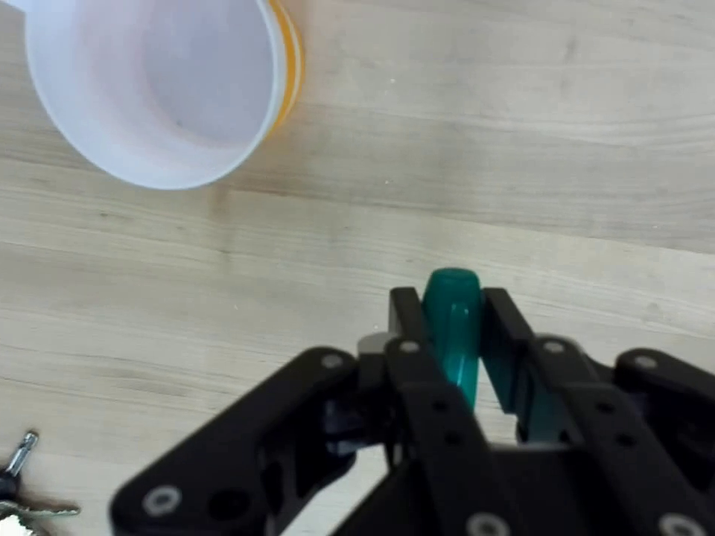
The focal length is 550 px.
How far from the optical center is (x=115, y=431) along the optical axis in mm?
305

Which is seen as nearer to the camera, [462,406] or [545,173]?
[462,406]

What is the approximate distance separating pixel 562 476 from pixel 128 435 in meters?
0.276

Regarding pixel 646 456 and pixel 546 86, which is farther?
pixel 546 86

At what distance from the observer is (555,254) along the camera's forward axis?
25.7cm

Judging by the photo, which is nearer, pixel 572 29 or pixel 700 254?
pixel 572 29

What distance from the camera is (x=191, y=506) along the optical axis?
81mm

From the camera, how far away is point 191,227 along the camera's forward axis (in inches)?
10.23

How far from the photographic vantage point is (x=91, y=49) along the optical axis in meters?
0.183

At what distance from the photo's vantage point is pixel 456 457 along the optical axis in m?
0.084

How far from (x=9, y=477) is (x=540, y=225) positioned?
324 millimetres

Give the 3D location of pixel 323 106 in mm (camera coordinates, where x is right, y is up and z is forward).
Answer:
(-15, 70, 237)

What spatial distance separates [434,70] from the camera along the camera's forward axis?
0.230m

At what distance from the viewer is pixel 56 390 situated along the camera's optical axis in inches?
11.69

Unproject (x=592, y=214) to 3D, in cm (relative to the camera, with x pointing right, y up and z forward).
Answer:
(10.7, 2.4, 25.0)

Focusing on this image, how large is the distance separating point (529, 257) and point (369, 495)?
19.3 centimetres

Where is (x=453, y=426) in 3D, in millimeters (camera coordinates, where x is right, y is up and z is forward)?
(16, -27, 92)

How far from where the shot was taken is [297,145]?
24.4 cm

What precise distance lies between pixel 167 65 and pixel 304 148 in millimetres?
65

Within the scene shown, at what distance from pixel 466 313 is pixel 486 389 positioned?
0.458ft

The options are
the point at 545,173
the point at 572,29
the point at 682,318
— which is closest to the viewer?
the point at 572,29

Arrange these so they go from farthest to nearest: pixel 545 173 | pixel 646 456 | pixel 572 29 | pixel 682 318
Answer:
pixel 682 318 > pixel 545 173 > pixel 572 29 > pixel 646 456

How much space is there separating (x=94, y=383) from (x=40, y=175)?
113 mm
